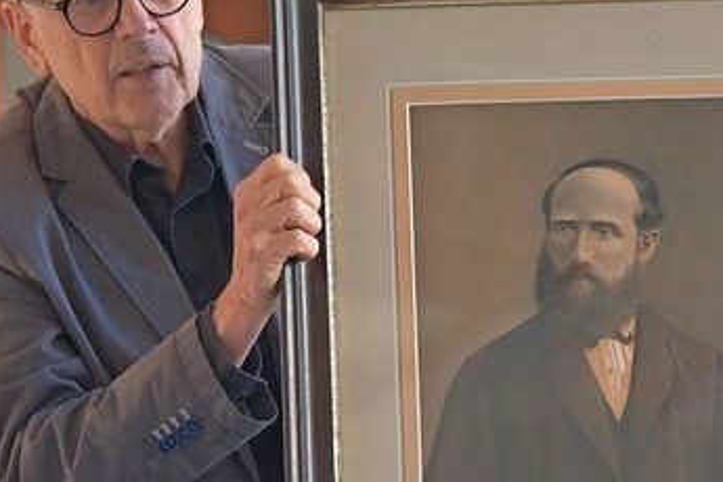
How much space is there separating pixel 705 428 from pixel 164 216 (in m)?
1.20

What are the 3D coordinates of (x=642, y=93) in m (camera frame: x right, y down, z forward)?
(0.23, -0.12, 3.31)

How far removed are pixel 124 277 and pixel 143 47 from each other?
234 mm

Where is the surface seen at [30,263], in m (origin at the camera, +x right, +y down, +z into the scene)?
(-0.33, 0.02, 4.10)

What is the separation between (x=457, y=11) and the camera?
131 inches

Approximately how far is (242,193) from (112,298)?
0.87 metres

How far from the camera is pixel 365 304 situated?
129 inches

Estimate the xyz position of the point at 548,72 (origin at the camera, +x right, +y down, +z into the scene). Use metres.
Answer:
(0.15, -0.14, 3.33)

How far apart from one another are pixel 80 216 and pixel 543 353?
103 cm

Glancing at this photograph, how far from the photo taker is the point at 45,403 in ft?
12.9

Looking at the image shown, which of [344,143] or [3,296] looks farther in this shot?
[3,296]

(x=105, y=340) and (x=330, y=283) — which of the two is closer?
(x=330, y=283)

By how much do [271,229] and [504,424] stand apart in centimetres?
24

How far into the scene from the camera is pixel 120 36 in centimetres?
417

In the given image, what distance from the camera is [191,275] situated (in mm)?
4342

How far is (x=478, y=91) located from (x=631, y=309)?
0.70ft

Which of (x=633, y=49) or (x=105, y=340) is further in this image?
(x=105, y=340)

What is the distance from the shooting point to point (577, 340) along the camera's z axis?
3.29 m

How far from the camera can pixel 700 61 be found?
334cm

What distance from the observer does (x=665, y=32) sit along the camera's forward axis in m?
3.34

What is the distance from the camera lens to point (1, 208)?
418cm
